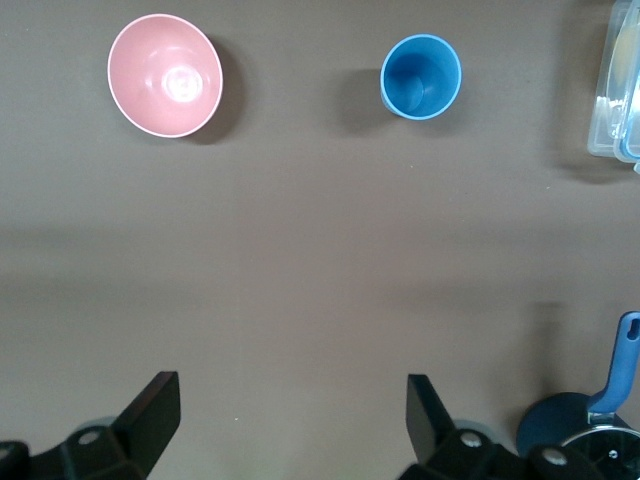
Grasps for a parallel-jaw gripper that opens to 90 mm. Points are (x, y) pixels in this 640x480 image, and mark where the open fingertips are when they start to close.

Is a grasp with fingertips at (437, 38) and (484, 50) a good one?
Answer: No

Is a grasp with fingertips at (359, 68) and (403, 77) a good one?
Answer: Yes

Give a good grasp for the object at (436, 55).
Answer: [[411, 97], [411, 140]]

